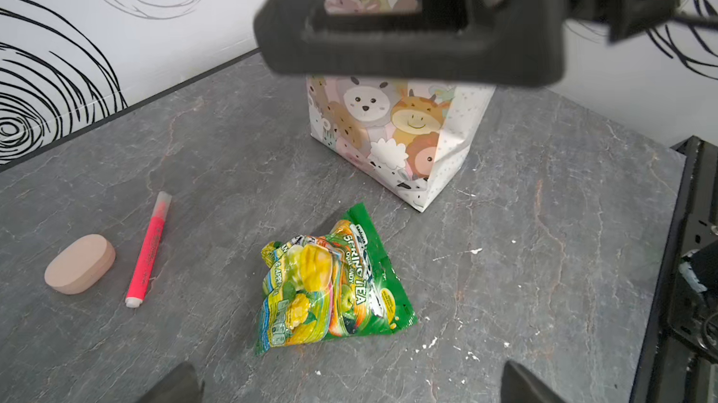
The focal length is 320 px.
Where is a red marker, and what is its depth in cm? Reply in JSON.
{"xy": [148, 248], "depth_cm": 35.5}
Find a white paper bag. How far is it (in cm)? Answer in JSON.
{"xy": [393, 139], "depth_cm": 36.6}
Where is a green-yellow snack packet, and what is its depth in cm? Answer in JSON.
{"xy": [332, 285], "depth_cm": 29.9}
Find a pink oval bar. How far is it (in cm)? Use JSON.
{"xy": [80, 263], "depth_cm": 32.7}
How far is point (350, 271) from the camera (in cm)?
31.1
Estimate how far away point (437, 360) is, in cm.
32.3
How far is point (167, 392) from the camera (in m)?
0.08
